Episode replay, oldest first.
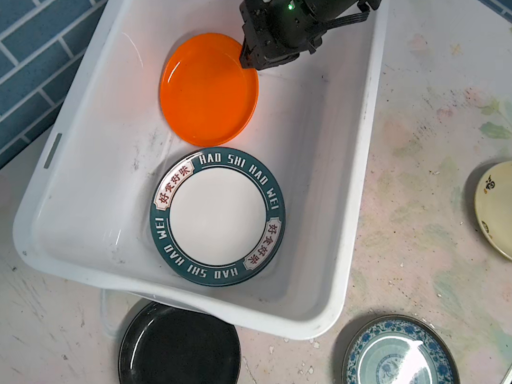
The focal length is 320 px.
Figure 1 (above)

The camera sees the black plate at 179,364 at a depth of 38.4 cm.
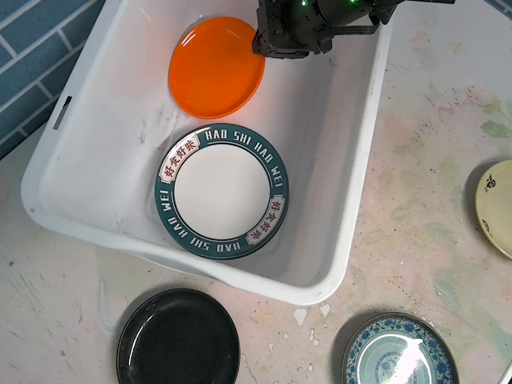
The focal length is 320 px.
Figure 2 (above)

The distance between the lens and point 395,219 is 46.3 cm.
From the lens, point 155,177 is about 45.7 cm away.
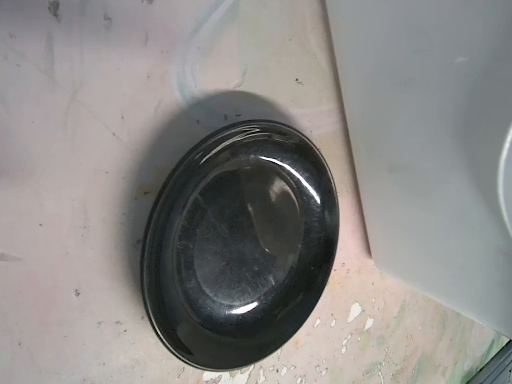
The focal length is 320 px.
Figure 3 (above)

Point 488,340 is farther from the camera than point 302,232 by 38.0 cm.
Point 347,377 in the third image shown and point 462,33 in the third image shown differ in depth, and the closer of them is point 462,33 in the third image shown.
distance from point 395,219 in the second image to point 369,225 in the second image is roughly 4.0 cm
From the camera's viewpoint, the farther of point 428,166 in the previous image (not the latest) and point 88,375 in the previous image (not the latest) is point 428,166 in the previous image (not the latest).
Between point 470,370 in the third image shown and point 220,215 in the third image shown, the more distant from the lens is point 470,370 in the third image shown.
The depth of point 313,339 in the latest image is 27.2 cm.
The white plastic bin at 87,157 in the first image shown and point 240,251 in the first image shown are 20.7 cm apart.
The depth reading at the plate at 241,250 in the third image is 20.4 cm.
